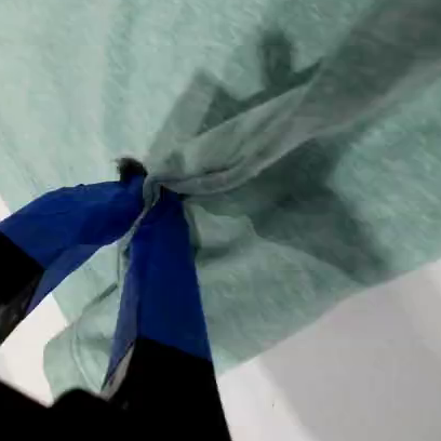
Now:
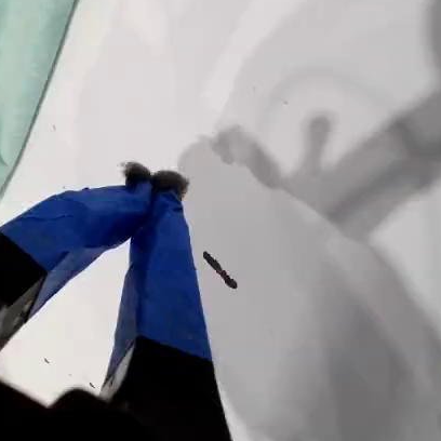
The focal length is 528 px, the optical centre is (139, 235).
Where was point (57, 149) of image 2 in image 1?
[268, 430]
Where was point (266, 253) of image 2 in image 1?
out of view
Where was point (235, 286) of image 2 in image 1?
out of view
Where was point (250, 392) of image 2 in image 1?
out of view
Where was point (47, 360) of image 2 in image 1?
out of view
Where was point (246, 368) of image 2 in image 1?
out of view
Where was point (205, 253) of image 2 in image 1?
out of view
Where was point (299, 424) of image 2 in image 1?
out of view
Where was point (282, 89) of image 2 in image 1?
out of view
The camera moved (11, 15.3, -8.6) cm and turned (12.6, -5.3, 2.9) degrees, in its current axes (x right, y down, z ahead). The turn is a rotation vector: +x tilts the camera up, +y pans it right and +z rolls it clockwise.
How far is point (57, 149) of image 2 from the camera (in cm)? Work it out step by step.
In image 1: (268, 430)
Lens distortion: small
Without the rotation = (268, 430) rotated by (-12.6, 5.3, -2.9) degrees = (355, 575)
Disparity in y = 575 - 149 = 426 px
Pixels from centre = 575 - 235 = 340 px
Depth = (focal length · move down - pixels from centre · move ahead) / disparity = (528 · 15.3 - 340 · (-8.6)) / 426 = (8078.4 - (-2924)) / 426 = 11002.4 / 426 = 25.8 cm
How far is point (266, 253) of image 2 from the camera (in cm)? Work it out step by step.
In image 1: out of view, so can't triangulate
Depth by eye ≈ 17.6 cm
